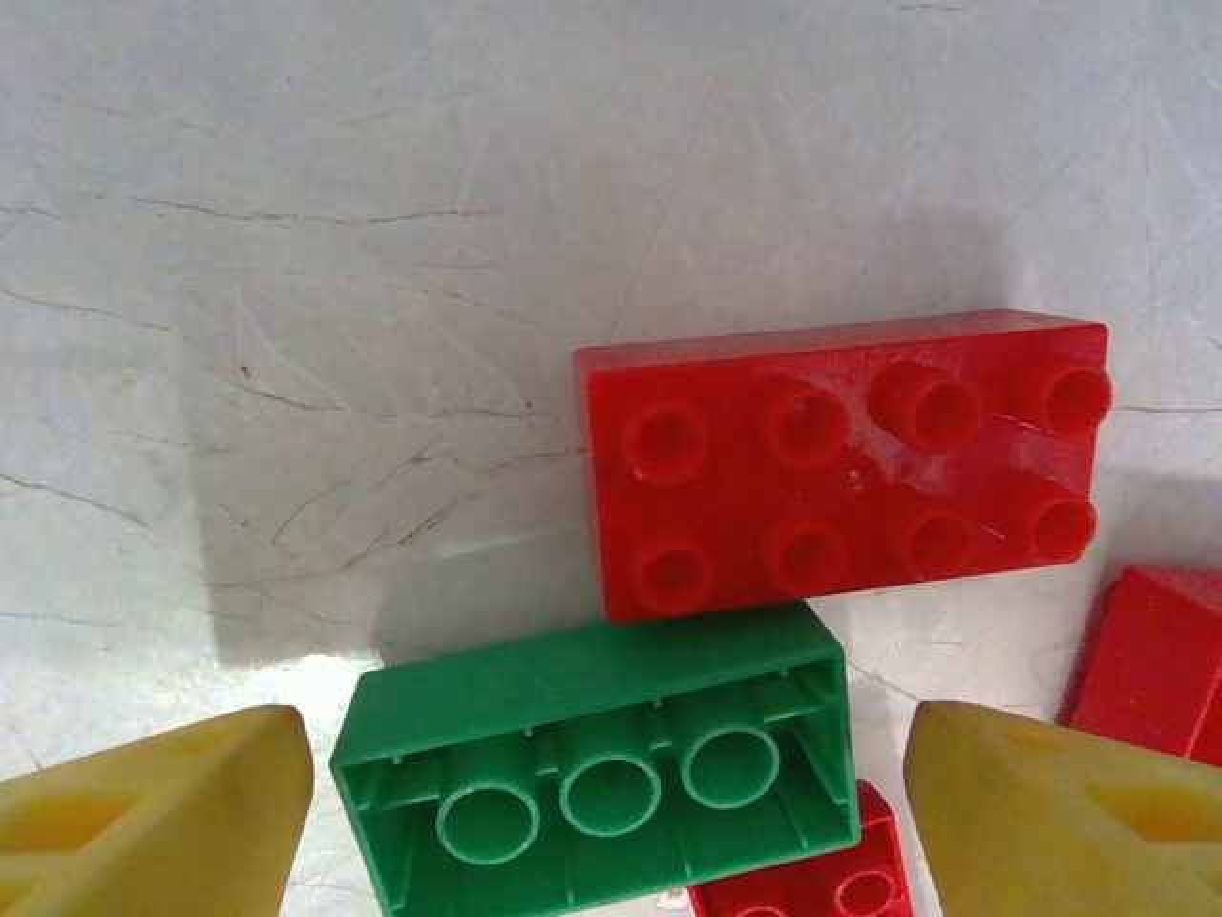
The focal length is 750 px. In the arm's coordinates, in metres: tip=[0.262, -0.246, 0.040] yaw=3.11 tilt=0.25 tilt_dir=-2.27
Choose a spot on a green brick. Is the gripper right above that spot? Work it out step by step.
Green brick: pixel (592, 765)
Spot straight below the gripper: (604, 738)
Gap right in the image ≈ -0.002 m
Gap up in the image ≈ -0.003 m
Image right, in the arm's axes = (cos(yaw), sin(yaw)) = (cos(3.11), sin(3.11)) = (-1.000, 0.032)
Image up, in the arm's axes = (-sin(yaw), cos(yaw)) = (-0.032, -1.000)
Move = gap right × image right + gap up × image up = -0.002 × (-1.000, 0.032) + (-0.003) × (-0.032, -1.000) = (0.002, 0.003) m
Target = tip + move = (0.262, -0.246) + (0.002, 0.003) = (0.264, -0.243) m
Distance to move = √(0.002² + 0.003²) = 0.004 m
Lined up (within 0.02 m)? 0.004 < 0.02, so yes
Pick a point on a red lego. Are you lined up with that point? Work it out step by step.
Red lego: pixel (778, 467)
Spot straight below the gripper: (604, 738)
Gap right in the image ≈ 0.021 m
Gap up in the image ≈ 0.034 m
Image right, in the arm's axes = (cos(yaw), sin(yaw)) = (cos(3.11), sin(3.11)) = (-1.000, 0.032)
Image up, in the arm's axes = (-sin(yaw), cos(yaw)) = (-0.032, -1.000)
Move = gap right × image right + gap up × image up = 0.021 × (-1.000, 0.032) + 0.034 × (-0.032, -1.000) = (-0.022, -0.033) m
Target = tip + move = (0.262, -0.246) + (-0.022, -0.033) = (0.240, -0.279) m
Distance to move = √((-0.022)² + (-0.033)²) = 0.040 m
Lined up (within 0.02 m)? 0.040 ≥ 0.02, so no
